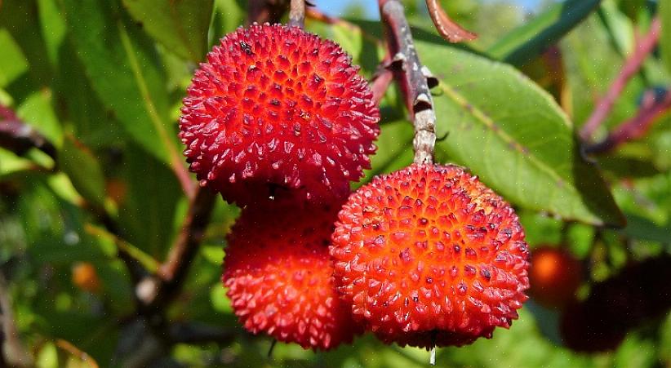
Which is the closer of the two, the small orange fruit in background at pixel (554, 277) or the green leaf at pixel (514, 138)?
The green leaf
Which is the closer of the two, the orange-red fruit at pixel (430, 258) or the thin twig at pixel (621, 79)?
The orange-red fruit
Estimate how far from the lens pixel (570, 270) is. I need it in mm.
About 215 millimeters
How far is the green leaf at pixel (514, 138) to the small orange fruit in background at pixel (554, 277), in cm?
About 8.5 centimeters
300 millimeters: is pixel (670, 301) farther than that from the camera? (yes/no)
No
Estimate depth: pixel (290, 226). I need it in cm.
About 12.6 centimeters
